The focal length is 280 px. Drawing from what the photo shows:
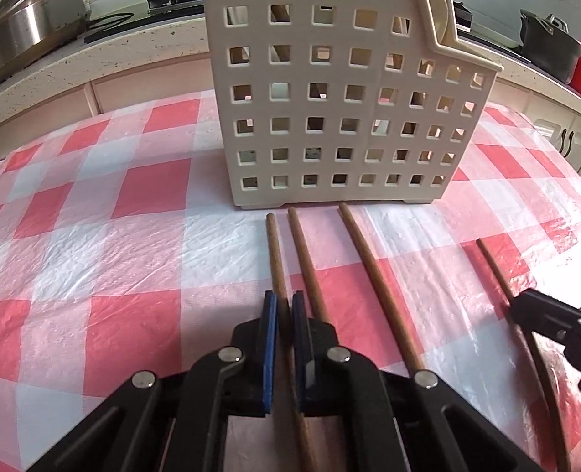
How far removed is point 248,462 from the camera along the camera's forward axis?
87 mm

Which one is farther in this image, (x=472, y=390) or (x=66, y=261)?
(x=66, y=261)

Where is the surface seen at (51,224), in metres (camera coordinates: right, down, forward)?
(-0.188, -0.008, 0.162)

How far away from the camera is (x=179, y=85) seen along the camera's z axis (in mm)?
277

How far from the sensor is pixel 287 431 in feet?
0.319

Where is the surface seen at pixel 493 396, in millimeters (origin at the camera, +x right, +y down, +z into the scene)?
(105, 83, 99)

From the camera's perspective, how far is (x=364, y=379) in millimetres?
70

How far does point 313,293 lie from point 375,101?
0.098 meters

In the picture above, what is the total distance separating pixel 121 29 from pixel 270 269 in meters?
0.362

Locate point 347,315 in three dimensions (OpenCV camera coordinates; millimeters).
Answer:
(28, 39, 132)

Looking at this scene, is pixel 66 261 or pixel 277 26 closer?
pixel 277 26

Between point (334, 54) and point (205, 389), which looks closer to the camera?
point (205, 389)

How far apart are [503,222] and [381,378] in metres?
0.185

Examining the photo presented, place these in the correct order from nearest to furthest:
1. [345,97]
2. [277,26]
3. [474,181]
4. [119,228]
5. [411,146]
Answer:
1. [277,26]
2. [345,97]
3. [411,146]
4. [119,228]
5. [474,181]

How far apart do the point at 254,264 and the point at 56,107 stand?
1.123 ft

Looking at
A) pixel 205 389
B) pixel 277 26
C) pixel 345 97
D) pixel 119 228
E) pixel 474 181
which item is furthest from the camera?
pixel 474 181

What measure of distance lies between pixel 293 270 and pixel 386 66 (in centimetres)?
11.2

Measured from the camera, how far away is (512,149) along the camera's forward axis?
25.6 cm

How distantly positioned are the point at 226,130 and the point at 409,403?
0.133 m

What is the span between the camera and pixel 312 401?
67 millimetres

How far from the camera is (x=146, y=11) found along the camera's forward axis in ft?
1.656

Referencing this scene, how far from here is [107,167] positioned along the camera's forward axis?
205 millimetres

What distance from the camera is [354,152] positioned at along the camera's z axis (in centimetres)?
14.3
